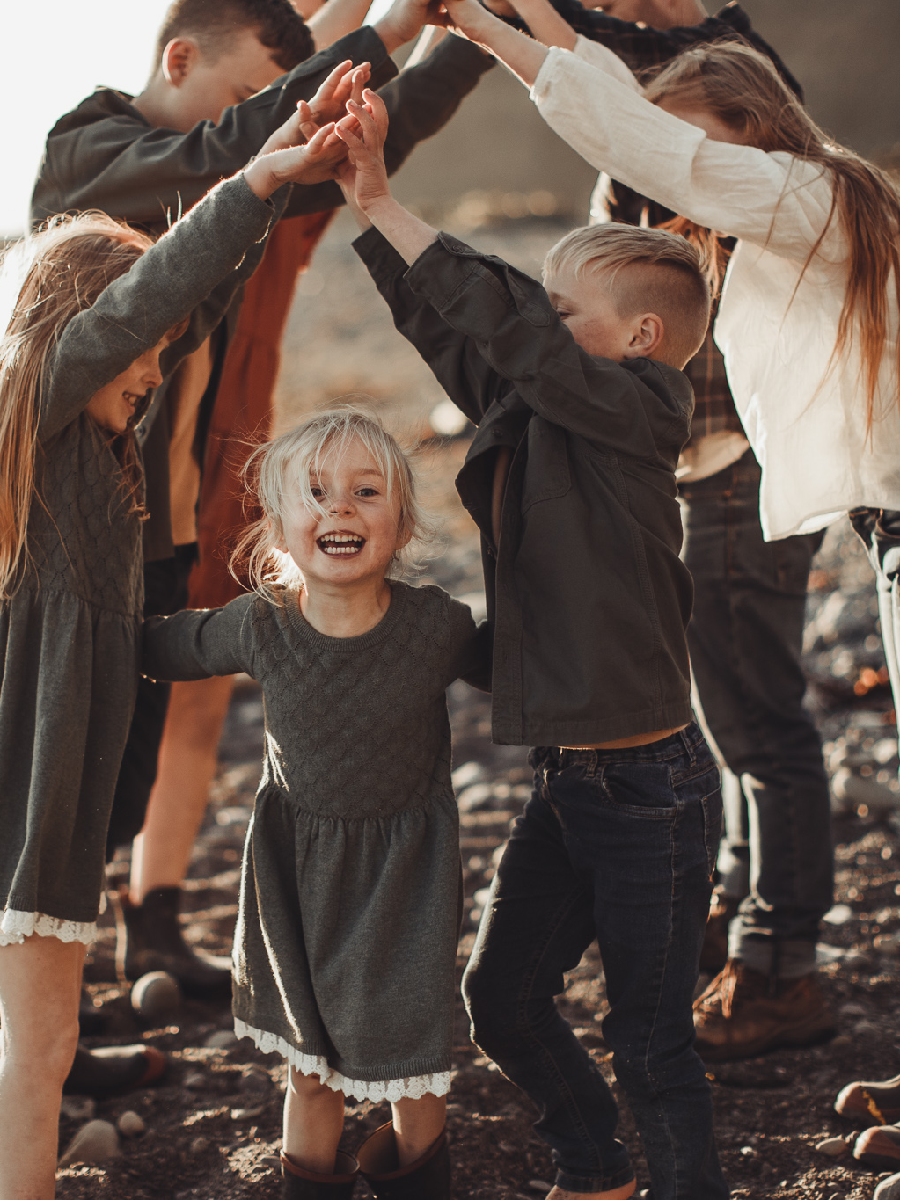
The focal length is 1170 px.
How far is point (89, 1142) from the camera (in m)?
2.574
